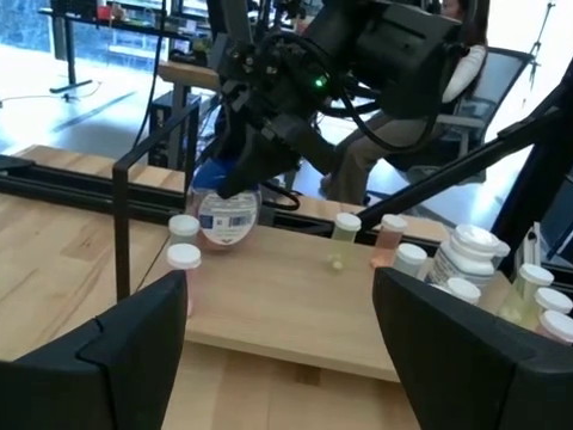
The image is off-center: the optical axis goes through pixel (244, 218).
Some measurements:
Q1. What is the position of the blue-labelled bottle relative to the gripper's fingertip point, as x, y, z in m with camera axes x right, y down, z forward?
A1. (-0.029, -0.022, 0.270)

